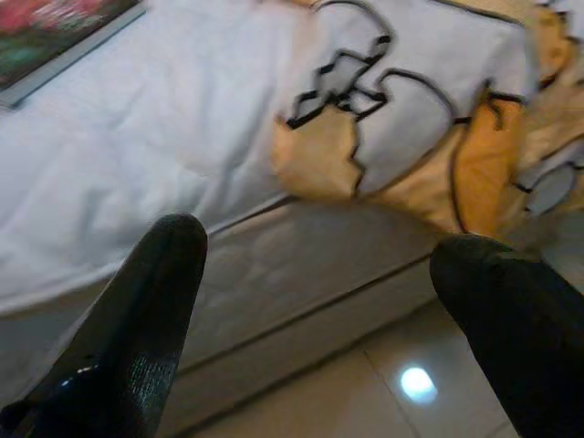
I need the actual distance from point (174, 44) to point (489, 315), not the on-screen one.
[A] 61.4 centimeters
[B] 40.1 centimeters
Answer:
[B] 40.1 centimeters
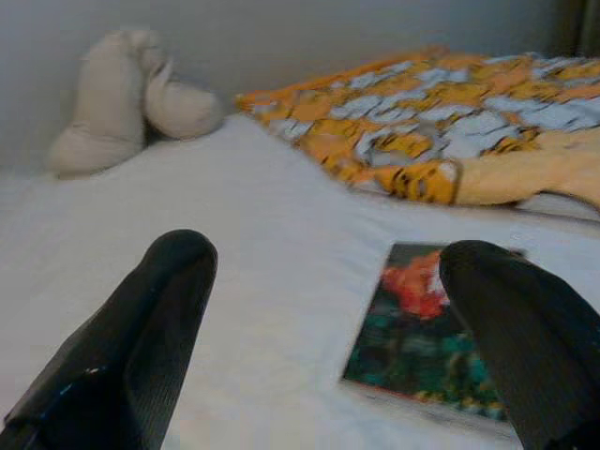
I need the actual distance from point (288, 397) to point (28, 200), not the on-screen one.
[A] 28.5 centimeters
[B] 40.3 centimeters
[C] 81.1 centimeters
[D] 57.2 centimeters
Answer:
[C] 81.1 centimeters
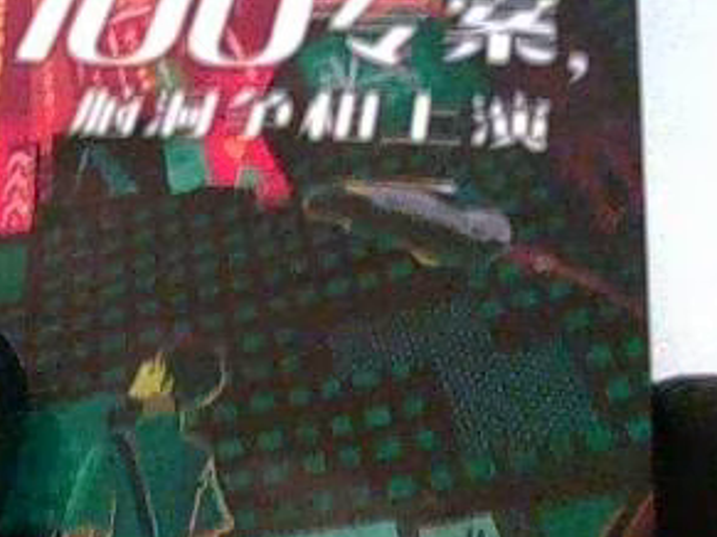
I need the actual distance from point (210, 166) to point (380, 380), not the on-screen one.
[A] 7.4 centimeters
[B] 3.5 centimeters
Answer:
[B] 3.5 centimeters
